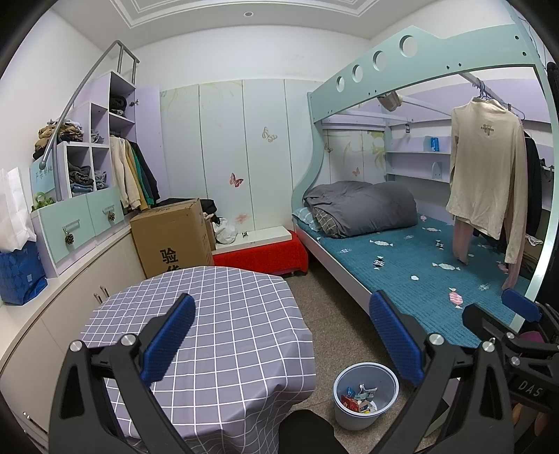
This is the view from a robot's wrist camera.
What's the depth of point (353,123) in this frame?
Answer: 1918 millimetres.
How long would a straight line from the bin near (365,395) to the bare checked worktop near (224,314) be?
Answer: 751 millimetres.
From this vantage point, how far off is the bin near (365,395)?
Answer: 680 millimetres.
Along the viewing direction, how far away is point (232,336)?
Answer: 380 millimetres.
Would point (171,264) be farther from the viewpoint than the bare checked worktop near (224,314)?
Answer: Yes.
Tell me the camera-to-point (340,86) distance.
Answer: 1244 millimetres.
